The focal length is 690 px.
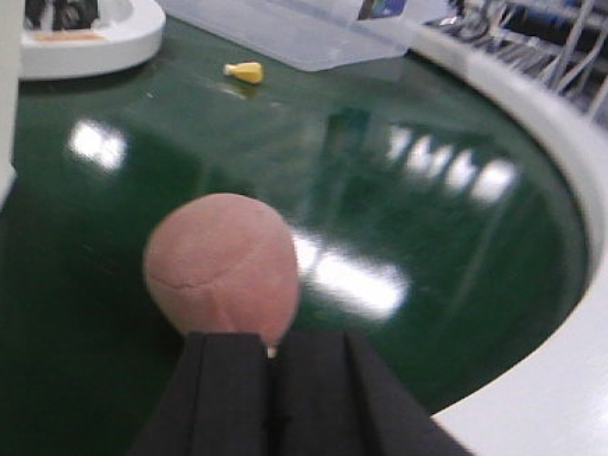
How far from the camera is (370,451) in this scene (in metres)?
0.09

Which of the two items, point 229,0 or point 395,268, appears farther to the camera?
point 229,0

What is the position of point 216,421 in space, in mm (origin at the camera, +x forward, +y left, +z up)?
(92, 12, -26)

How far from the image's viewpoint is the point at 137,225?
1.496ft

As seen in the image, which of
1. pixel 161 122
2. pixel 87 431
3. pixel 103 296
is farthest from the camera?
pixel 161 122

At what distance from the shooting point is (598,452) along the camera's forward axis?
1.047 feet

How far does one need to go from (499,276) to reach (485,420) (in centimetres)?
22.4

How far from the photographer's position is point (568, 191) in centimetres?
71.7

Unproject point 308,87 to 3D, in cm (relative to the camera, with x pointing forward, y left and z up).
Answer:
(84.8, -0.6, 17.4)

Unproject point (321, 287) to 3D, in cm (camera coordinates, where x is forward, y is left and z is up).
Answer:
(45.1, -1.1, -4.0)

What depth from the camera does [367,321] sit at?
1.414ft

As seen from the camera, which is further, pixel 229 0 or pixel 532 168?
pixel 229 0

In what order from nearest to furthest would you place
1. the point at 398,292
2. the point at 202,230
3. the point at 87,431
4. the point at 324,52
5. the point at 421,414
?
the point at 421,414 < the point at 87,431 < the point at 202,230 < the point at 398,292 < the point at 324,52

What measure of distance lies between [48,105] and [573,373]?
1.571ft

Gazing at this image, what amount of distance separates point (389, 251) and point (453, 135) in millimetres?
336

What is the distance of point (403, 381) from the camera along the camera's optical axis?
1.280 feet

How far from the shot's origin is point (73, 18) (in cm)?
93.6

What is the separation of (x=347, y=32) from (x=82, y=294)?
25.82 inches

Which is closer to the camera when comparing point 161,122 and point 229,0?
point 161,122

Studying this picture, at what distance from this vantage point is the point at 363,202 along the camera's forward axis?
1.912ft

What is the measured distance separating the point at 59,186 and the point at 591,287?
1.187ft

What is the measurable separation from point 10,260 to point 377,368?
338 mm

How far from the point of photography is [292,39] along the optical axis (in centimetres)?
90.2
